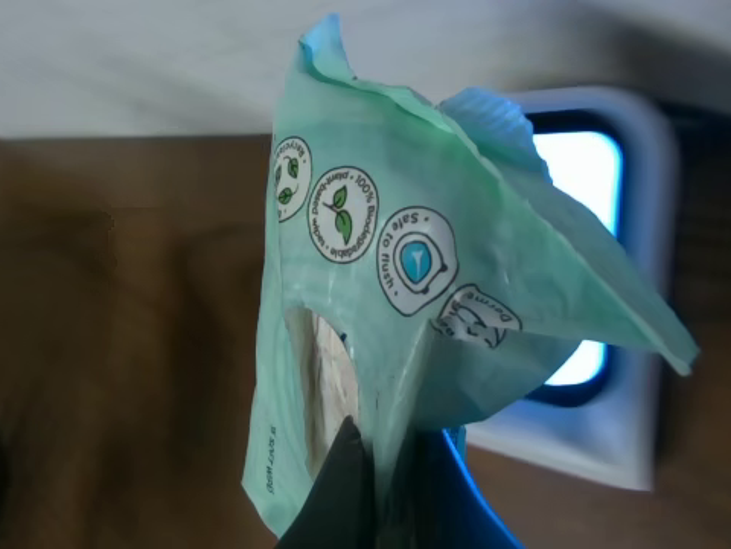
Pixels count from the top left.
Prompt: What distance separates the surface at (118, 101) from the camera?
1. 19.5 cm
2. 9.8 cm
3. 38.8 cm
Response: 3

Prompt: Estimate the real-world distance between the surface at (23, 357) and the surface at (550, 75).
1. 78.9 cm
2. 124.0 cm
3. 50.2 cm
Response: 3

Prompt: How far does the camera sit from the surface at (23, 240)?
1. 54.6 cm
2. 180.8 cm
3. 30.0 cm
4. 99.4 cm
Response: 1

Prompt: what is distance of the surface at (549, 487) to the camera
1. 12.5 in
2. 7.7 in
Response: 2

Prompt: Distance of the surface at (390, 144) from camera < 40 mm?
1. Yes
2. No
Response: 2

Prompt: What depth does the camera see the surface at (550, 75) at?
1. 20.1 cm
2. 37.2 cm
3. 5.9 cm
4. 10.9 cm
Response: 1

